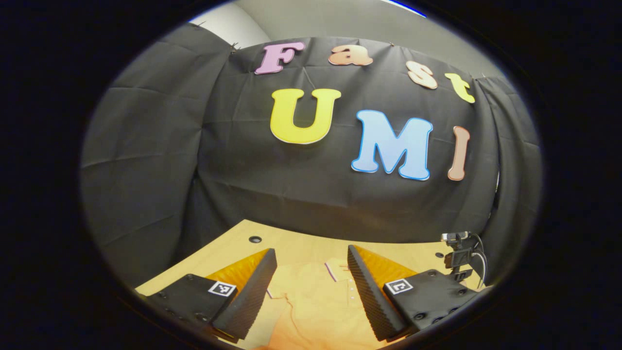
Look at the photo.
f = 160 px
**Question:** i need the depth for the spot at column 216, row 207
Measure in centimeters. Leave out the unit.
**Answer:** 87.8

**Question:** Of the spot at column 197, row 142 and the spot at column 316, row 80, which sits deeper in the scene?
**Answer:** spot at column 197, row 142

**Question:** Find the depth of the spot at column 189, row 221. Measure in centimeters. Leave out the unit.
**Answer:** 84.6

**Question:** Looking at this photo, what's the depth of the spot at column 382, row 70 in centimeters? Leave out the unit.
**Answer:** 60.6

**Question:** So which is further, the spot at column 295, row 107 or the spot at column 206, row 121?
**Answer:** spot at column 206, row 121

**Question:** How far is the spot at column 189, row 221 from the spot at column 206, row 121 in centimeters? Leave out the unit.
**Answer:** 83.8

**Question:** how far away is the spot at column 295, row 107 from the spot at column 316, row 80
Measure in centimeters. Leave out the unit.
**Answer:** 21.7

**Question:** Next, the distance between the spot at column 216, row 207 and the spot at column 382, row 70. Measure in centimeters. Leave out the unit.
**Answer:** 141.3

